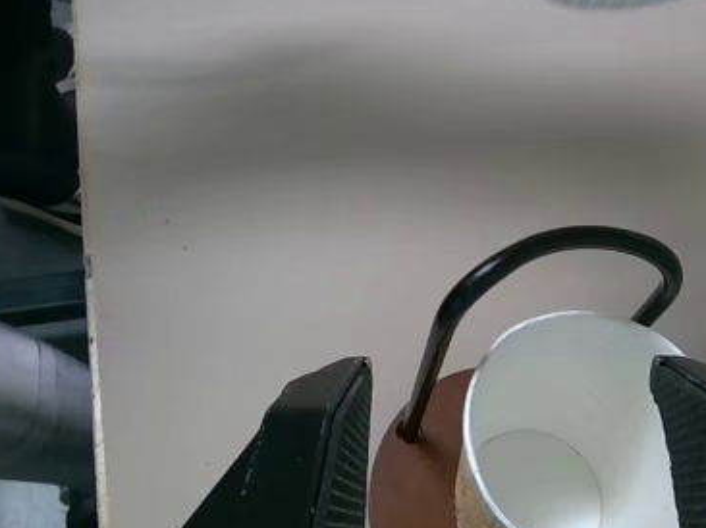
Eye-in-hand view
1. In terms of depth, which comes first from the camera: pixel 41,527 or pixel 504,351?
pixel 504,351
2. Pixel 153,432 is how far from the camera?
about 29.6 centimetres
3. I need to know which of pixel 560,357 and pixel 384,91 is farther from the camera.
pixel 384,91
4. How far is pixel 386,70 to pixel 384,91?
about 1.3 centimetres
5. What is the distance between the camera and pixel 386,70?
about 37.7 centimetres
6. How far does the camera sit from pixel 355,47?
about 38.4 centimetres
